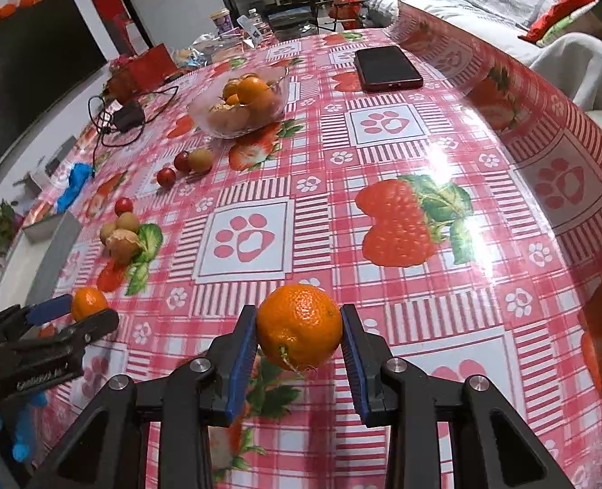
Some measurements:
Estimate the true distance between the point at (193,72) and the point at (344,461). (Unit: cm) About 74.7 cm.
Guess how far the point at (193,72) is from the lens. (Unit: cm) Around 55.3 cm.
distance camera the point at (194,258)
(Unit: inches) The point at (194,258) sits about 8.0 in away.
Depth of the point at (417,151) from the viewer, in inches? It's 8.3 in away.
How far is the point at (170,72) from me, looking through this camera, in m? It's roughly 2.289 m from the lens.
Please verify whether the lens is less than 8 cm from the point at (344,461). No
